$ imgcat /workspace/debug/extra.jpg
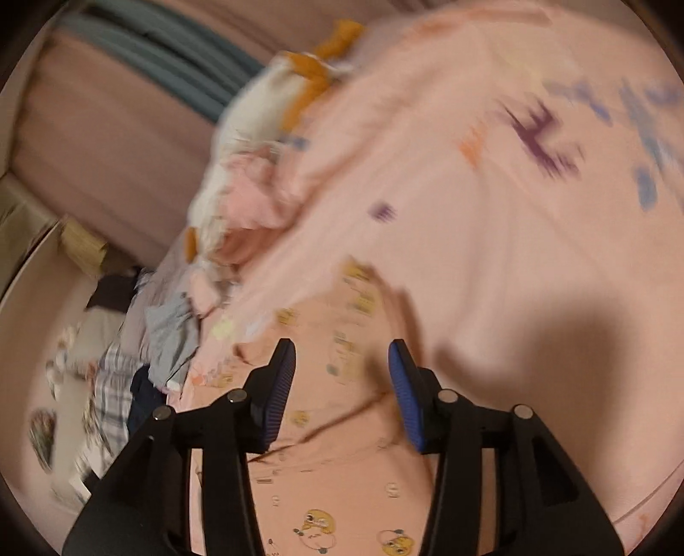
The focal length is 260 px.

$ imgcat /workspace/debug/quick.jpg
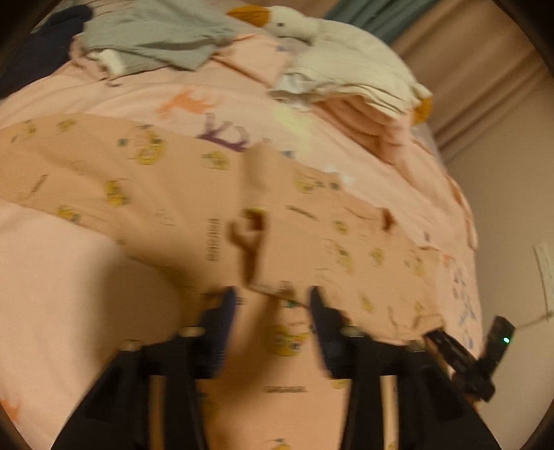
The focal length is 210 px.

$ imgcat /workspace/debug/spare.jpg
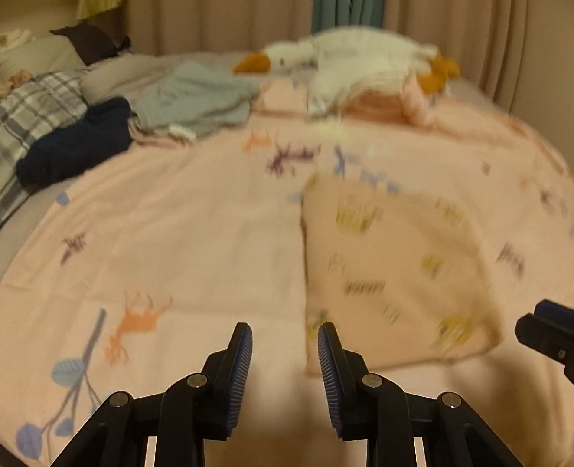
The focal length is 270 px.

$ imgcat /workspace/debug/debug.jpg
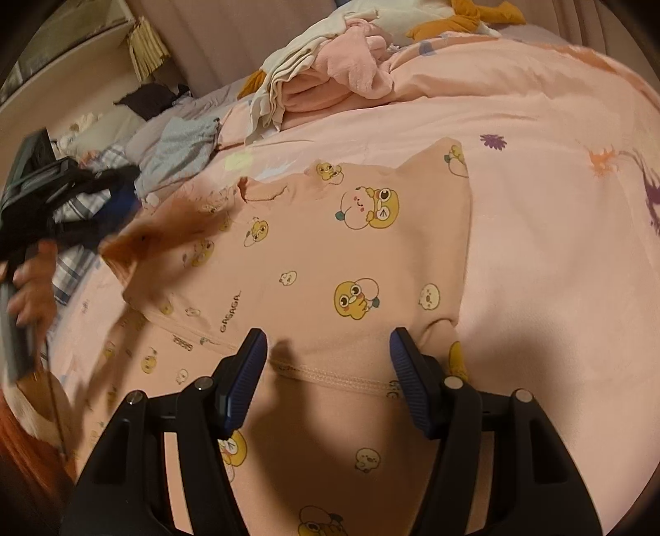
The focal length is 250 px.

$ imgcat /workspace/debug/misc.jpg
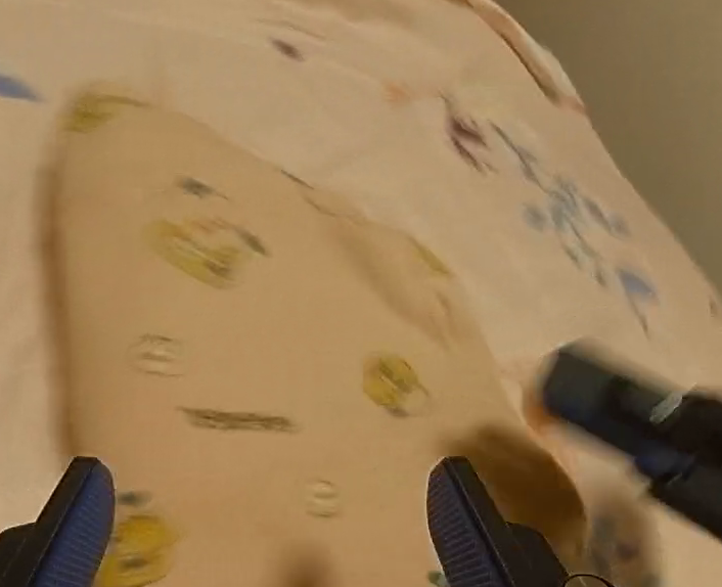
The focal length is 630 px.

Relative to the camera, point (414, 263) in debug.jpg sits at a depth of 5 in.
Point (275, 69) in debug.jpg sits 11 in from the camera.
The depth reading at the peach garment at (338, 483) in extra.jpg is 6 in.
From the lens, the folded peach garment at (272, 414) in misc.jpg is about 7 in away.
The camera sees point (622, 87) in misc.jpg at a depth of 50 in.
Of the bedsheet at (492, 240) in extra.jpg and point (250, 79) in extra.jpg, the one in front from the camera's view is the bedsheet at (492, 240) in extra.jpg.
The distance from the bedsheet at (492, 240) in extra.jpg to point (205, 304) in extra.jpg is 23 in.
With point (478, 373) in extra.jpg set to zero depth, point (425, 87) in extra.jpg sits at 6 in.
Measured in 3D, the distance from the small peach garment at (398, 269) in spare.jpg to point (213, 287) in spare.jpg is 7 in.
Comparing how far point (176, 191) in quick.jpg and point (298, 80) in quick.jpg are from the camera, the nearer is point (176, 191) in quick.jpg.
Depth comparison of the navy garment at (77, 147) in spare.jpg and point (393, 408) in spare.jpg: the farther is the navy garment at (77, 147) in spare.jpg.
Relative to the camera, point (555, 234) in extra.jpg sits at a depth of 5 in.
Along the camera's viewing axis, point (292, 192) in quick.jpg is 8 in out.
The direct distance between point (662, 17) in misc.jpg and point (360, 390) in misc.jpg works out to 52 in.
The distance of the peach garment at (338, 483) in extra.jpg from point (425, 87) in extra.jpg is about 19 in.
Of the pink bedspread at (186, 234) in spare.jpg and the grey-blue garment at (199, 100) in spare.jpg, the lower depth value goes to the pink bedspread.
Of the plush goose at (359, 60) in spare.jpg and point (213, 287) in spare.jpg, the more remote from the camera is the plush goose at (359, 60) in spare.jpg.
